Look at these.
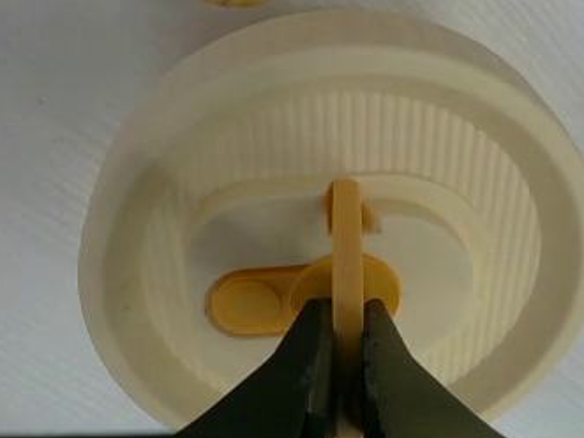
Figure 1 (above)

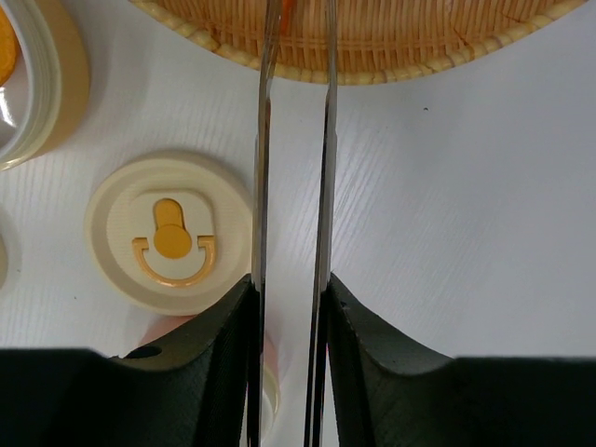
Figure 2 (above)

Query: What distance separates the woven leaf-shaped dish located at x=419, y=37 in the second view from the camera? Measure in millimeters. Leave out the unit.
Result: 207
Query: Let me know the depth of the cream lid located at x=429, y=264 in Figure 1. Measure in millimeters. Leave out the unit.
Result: 145
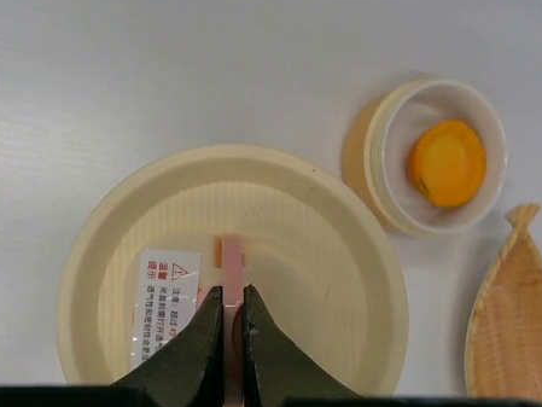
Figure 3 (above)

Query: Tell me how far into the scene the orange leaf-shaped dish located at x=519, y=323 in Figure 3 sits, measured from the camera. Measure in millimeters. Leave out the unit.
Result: 417
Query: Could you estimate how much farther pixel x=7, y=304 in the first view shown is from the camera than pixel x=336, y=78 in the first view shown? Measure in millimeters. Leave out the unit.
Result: 139
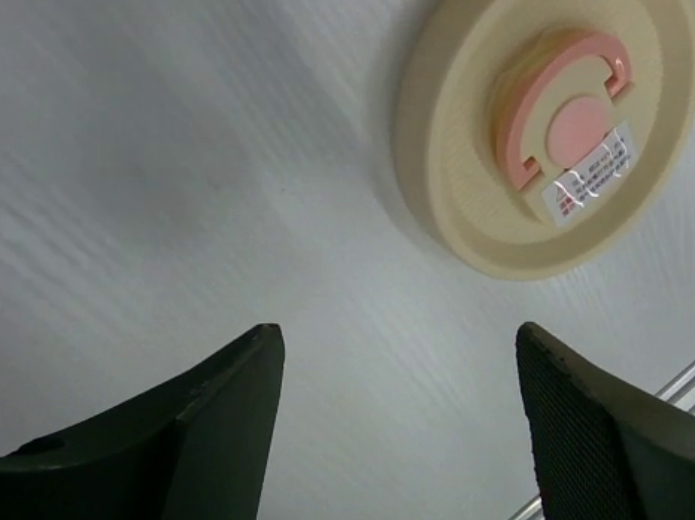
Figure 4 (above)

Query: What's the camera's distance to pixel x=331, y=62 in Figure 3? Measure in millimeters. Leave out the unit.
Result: 367
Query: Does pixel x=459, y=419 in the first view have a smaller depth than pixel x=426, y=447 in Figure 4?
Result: yes
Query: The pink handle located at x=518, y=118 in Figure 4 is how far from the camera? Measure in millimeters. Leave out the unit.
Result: 173
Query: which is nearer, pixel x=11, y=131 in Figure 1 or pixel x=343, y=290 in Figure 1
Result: pixel x=343, y=290 in Figure 1
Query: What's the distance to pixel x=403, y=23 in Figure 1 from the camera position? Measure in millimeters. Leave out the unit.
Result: 130
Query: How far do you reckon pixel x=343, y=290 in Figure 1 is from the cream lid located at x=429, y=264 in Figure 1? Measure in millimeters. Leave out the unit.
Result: 24
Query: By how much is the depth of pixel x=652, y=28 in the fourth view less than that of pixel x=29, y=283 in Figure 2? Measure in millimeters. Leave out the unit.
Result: 81
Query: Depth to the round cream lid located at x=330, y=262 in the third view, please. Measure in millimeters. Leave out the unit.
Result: 162
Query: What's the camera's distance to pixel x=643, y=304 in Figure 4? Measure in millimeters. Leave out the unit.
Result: 285
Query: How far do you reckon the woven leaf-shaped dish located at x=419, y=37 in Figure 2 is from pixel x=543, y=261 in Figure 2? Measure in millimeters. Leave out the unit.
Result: 201
